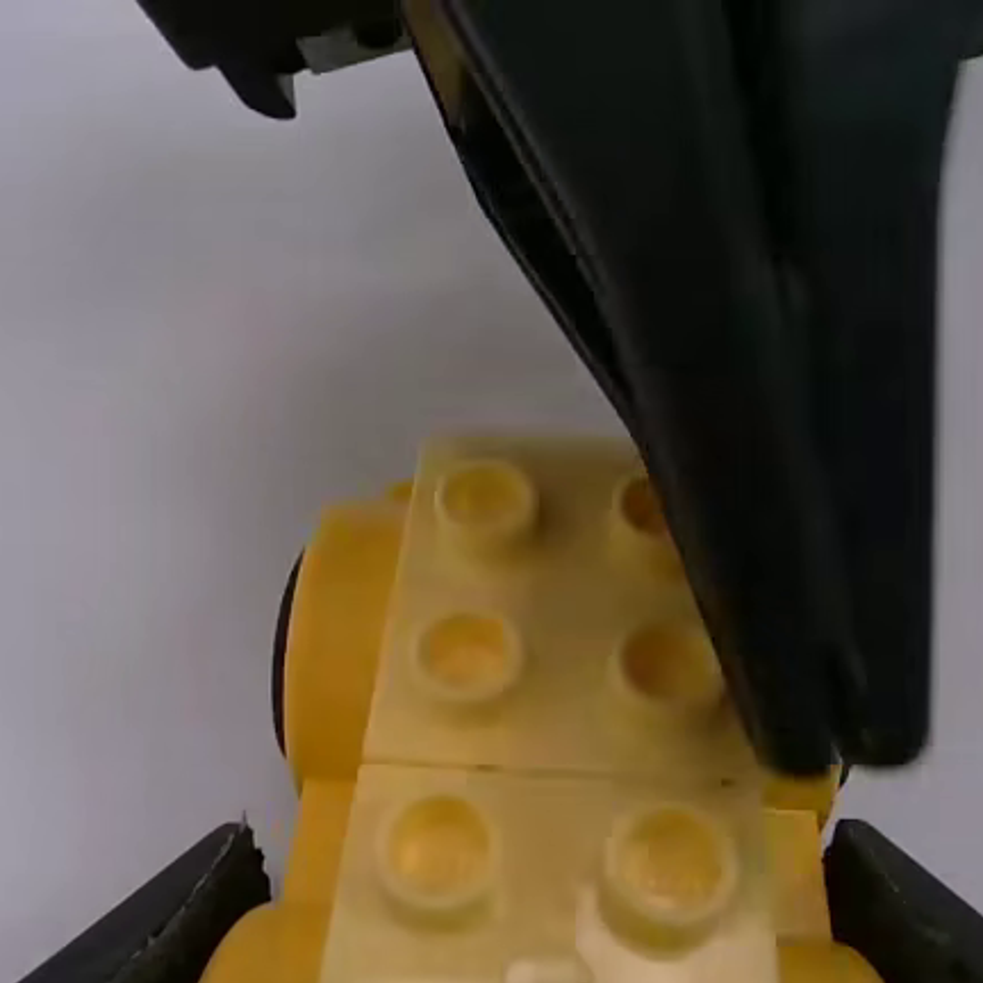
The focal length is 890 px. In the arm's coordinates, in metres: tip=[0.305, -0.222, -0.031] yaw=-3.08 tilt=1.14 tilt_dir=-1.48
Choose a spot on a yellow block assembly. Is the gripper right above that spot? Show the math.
Yellow block assembly: pixel (549, 956)
Going straight down, the gripper lands at: (527, 877)
Gap right in the picture ≈ 0.003 m
Gap up in the picture ≈ -0.016 m
Picture right, in the arm's axes = (cos(yaw), sin(yaw)) = (cos(-3.08), sin(-3.08)) = (-0.998, -0.062)
Picture up, in the arm's axes = (-sin(yaw), cos(yaw)) = (0.062, -0.998)
Move = gap right · picture right + gap up · picture up = 0.003 · (-0.998, -0.062) + (-0.016) · (0.062, -0.998) = (-0.004, 0.016) m
Goal = tip + move = (0.305, -0.222) + (-0.004, 0.016) = (0.301, -0.206) m
Length of the move = √((-0.004)² + 0.016²) = 0.016 m
Lined up (within 0.02 m)? 0.016 < 0.02, so yes
